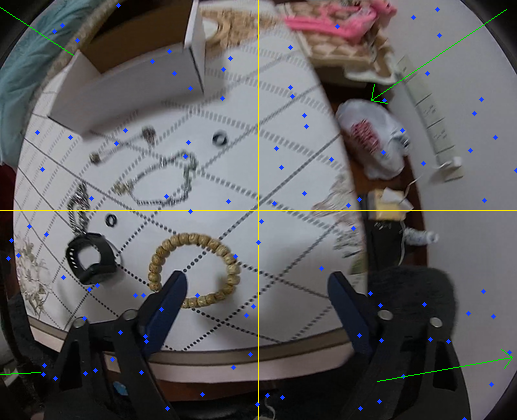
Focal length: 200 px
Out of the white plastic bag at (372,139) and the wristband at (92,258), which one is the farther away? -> the white plastic bag
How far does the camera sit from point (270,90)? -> 17.2 centimeters
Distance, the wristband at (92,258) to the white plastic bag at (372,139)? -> 63.0 centimeters
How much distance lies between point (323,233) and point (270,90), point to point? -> 14.9 centimeters
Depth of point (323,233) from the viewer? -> 16.3 centimeters
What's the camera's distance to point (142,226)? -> 16.1 centimeters
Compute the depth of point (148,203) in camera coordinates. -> 16.2 centimeters
